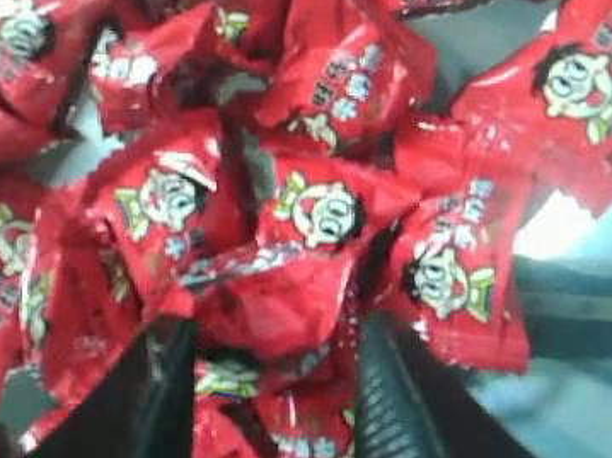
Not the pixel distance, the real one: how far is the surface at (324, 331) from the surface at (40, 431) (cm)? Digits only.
6

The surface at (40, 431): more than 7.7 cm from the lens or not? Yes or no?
Yes.

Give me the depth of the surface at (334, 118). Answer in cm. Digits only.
14

